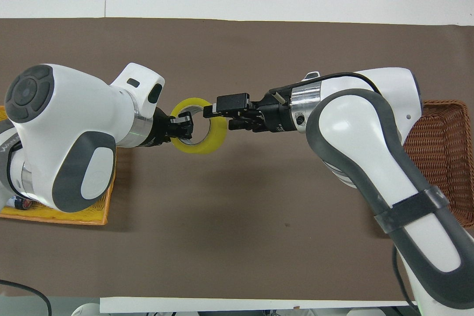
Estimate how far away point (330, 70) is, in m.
0.877
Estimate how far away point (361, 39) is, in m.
0.883
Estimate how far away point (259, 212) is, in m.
0.843
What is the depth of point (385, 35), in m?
0.882
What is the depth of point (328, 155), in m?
0.349
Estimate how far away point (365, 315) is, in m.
0.873
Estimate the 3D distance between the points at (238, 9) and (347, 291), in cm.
86.0
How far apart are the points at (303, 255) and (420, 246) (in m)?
0.571
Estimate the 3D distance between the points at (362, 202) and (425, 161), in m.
0.210
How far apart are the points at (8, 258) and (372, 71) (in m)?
0.980
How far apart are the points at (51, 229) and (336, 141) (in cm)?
81.4
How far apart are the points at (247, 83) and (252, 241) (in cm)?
45.1
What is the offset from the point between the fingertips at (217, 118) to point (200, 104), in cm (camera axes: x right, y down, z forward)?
-3.4, -2.7, -1.0
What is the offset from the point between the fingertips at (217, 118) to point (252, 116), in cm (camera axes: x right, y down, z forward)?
6.5, 0.5, -6.3
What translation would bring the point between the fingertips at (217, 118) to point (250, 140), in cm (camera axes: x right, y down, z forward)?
7.9, 2.8, 24.9
